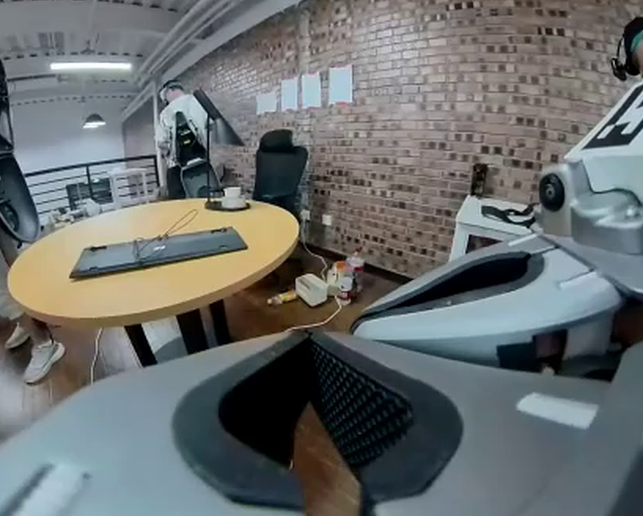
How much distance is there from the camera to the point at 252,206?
3.326 feet

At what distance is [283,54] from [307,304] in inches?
87.12

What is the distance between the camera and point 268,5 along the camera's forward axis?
5.092ft

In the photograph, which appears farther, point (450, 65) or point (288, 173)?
point (288, 173)

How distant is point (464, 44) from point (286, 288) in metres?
2.03

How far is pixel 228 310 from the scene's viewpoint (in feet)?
4.93

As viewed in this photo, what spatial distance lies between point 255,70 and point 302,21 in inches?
29.35

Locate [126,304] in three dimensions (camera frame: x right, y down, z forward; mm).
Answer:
(-348, 97, 355)

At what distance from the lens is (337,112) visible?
65.01 inches

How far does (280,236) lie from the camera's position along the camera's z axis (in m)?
0.69

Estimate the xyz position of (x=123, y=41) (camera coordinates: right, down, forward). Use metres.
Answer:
(-3.204, -3.372, 2.084)

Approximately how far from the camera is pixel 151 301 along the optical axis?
1.229ft

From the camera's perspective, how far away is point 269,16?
1598mm

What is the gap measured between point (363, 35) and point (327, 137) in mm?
852

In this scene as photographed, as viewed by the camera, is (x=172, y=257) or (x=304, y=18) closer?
(x=172, y=257)

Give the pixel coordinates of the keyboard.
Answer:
(161, 252)

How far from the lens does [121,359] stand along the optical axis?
3.372ft
